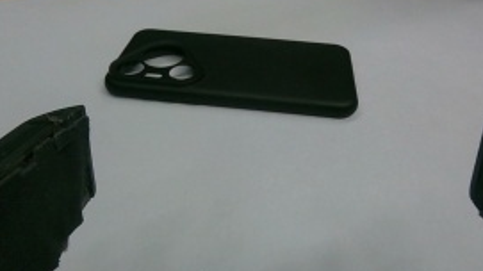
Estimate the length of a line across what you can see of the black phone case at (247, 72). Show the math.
True size ~ 16.0 cm
Opposite edges: (116, 60), (354, 82)
Apparent size = sqrt((354 - 116)**2 + (82 - 60)**2) = 239 px
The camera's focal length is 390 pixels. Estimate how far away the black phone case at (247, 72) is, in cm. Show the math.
Depth = focal length * true size / apparent size = 390 * 16.0 / 239 = 26.1 cm
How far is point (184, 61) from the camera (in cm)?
26.6
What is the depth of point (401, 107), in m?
0.25
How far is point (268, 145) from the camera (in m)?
0.22
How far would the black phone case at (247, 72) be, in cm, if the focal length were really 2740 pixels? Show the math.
Depth = focal length * true size / apparent size = 2740 * 16.0 / 239 = 183.4 cm
